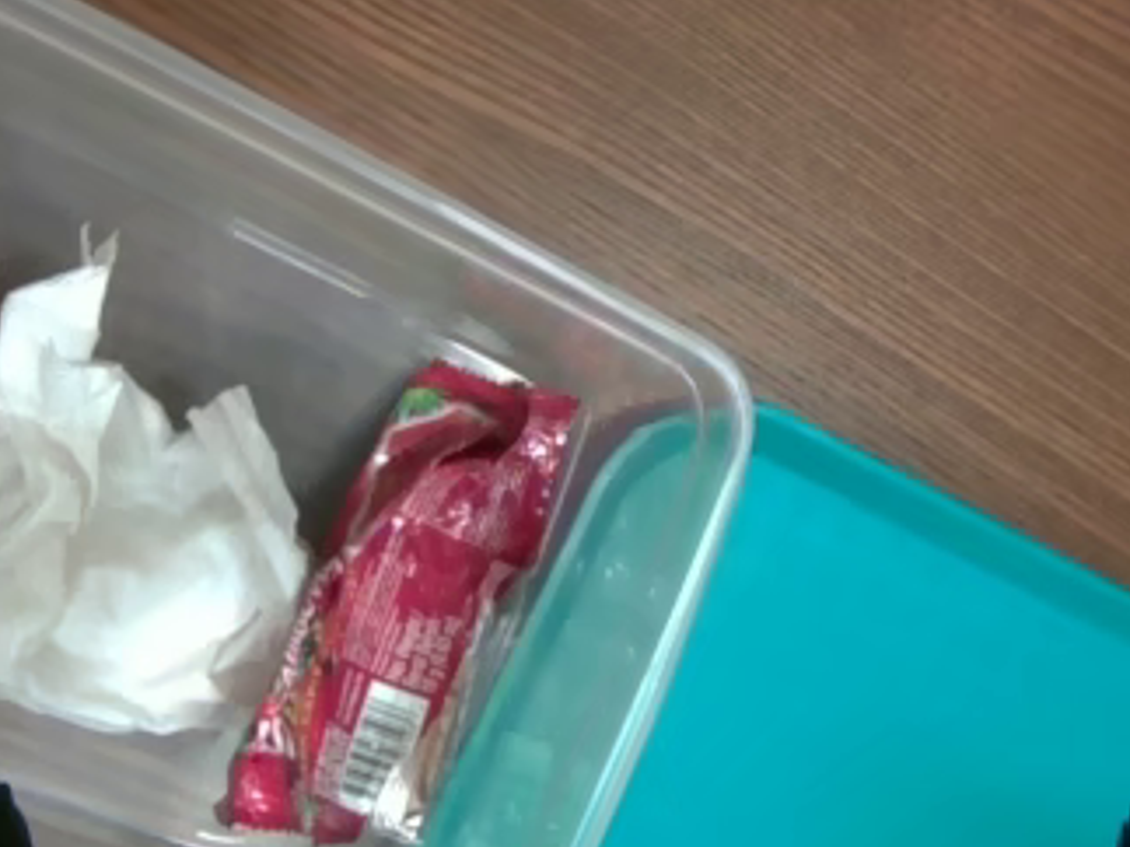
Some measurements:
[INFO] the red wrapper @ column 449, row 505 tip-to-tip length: 0.13 metres.
